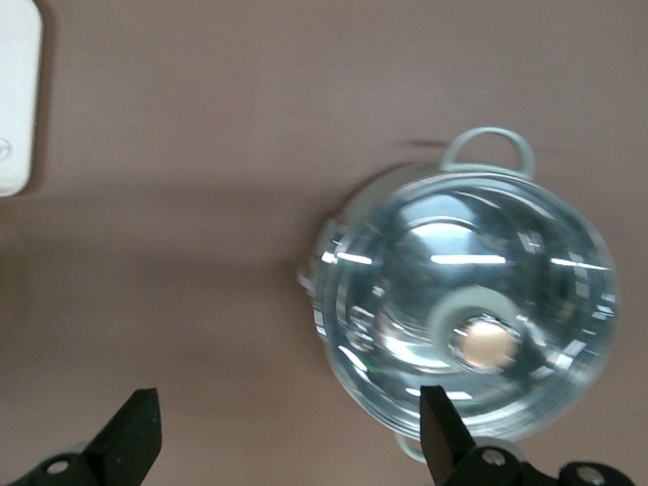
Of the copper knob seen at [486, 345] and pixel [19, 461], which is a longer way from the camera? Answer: Pixel [19, 461] is further.
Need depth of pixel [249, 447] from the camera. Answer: 55.4 centimetres, roughly.
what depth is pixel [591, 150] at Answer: That's 46.3 centimetres.
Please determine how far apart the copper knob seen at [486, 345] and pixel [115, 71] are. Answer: About 44.9 centimetres.
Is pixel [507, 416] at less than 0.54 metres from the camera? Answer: Yes.
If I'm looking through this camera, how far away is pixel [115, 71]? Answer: Depth: 46.0 centimetres.
